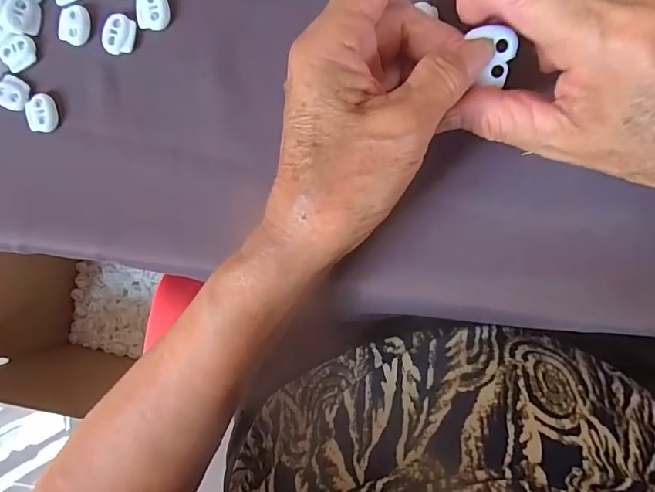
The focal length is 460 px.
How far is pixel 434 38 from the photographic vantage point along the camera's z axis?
0.205 m

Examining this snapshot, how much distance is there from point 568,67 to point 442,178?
0.084 metres

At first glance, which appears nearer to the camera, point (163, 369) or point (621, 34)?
point (621, 34)

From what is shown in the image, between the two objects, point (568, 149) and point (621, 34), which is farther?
point (568, 149)

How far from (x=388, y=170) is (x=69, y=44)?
221 mm

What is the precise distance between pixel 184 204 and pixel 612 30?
219 mm

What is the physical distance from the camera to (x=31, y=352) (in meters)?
0.706

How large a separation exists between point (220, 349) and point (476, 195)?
0.499 feet

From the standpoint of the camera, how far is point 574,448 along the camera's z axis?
0.226 m

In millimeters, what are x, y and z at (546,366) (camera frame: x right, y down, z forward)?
(123, 68, 261)

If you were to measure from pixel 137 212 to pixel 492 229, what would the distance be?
0.673ft

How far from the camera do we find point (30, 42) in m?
0.276

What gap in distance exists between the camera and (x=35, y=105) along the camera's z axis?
0.273m

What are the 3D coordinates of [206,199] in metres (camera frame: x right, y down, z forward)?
(-0.072, -0.027, 0.271)

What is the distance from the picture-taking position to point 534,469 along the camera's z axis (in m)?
0.213

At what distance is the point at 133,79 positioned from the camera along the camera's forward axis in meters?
0.271

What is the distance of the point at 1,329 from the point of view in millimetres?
652

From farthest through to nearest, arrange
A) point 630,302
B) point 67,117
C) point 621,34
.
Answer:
point 67,117, point 630,302, point 621,34

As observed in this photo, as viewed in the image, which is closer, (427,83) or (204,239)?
(427,83)

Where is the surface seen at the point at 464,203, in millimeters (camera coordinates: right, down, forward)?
(72, -22, 248)

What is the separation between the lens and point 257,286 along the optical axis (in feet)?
0.621

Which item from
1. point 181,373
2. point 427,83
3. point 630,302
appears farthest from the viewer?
point 630,302

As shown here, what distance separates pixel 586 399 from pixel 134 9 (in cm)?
33.3
